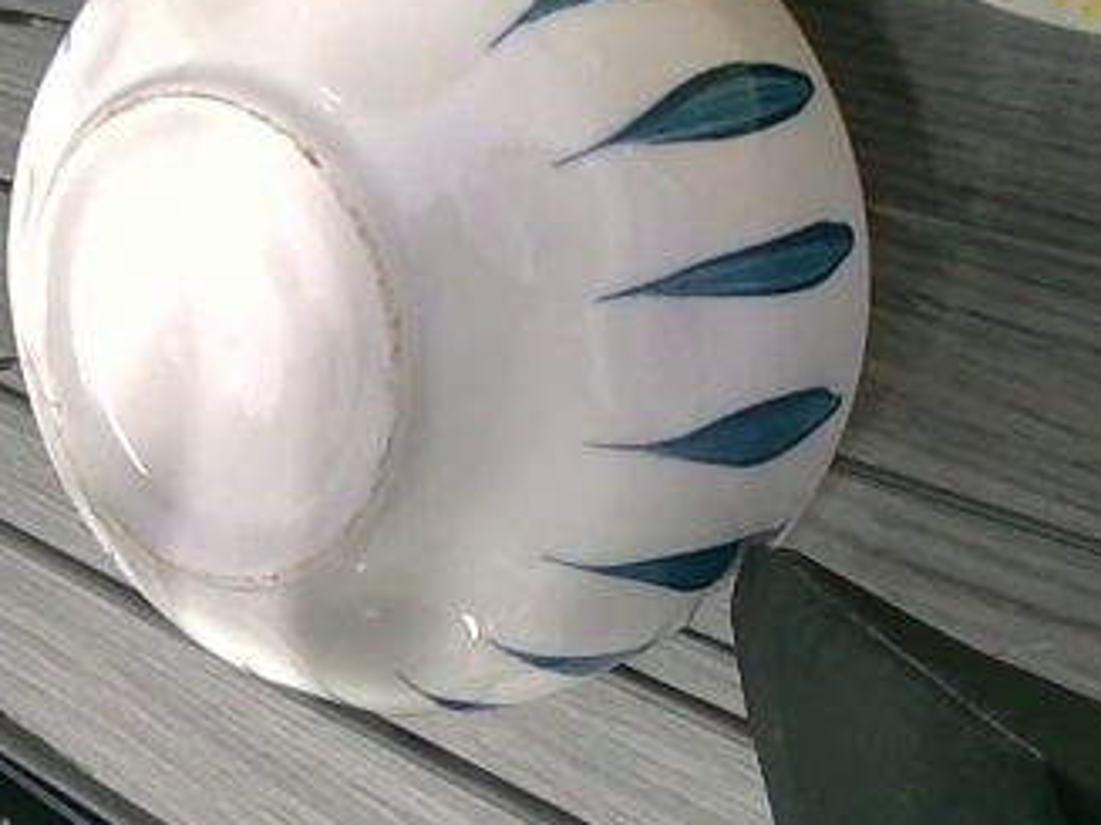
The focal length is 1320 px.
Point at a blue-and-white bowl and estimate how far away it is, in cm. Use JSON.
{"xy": [439, 240], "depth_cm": 12.0}
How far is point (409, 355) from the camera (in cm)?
12.2
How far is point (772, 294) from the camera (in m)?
0.125
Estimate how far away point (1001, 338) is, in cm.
16.7
